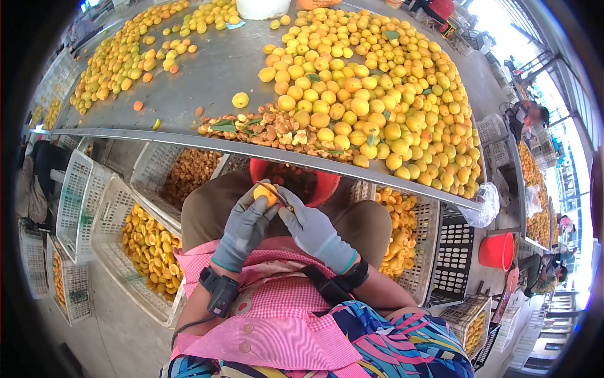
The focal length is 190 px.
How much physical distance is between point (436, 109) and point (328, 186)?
50.7 cm

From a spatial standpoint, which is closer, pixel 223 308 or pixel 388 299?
pixel 223 308

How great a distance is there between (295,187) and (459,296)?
3.242 ft

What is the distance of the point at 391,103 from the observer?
1.593ft

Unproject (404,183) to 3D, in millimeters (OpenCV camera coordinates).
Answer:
(248, -31, 466)

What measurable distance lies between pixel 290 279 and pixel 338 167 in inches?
10.54

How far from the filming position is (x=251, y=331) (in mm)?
200

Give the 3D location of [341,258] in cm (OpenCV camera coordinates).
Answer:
(5.2, 10.5, 30.9)

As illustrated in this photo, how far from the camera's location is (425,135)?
53.9 centimetres

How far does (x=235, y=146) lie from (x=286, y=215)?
0.198m

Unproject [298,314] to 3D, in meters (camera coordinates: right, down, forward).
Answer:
(-0.016, 0.158, 0.223)

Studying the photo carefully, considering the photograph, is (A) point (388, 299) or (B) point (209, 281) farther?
(A) point (388, 299)

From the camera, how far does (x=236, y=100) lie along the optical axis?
429mm

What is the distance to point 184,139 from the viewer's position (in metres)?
0.372

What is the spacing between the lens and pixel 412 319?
0.244m

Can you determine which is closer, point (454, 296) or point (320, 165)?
point (320, 165)

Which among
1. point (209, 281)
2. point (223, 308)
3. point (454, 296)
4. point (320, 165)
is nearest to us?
point (223, 308)

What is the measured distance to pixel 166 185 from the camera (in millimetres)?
687

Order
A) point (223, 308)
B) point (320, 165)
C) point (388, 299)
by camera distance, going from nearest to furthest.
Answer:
point (223, 308) → point (388, 299) → point (320, 165)

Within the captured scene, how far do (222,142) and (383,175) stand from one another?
1.278ft

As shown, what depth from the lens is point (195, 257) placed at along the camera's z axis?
343 mm

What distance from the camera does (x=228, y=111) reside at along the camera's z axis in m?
0.457

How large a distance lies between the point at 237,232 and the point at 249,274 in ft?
0.379
